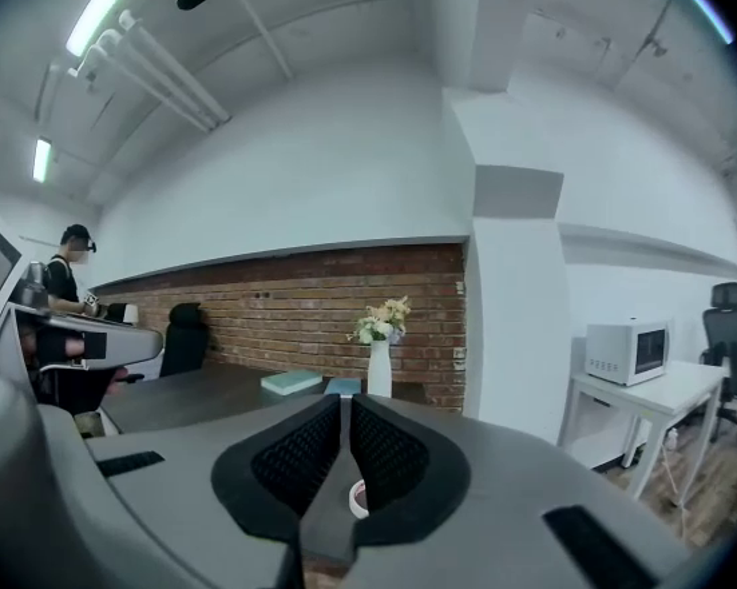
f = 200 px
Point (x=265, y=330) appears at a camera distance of 102.2 cm.
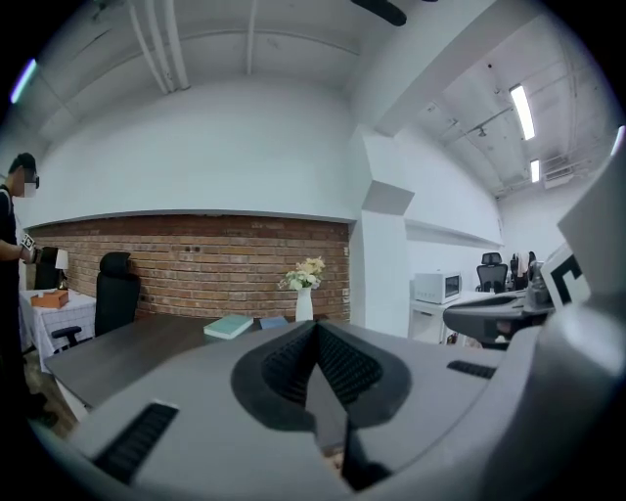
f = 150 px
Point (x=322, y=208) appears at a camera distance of 89.6 cm.
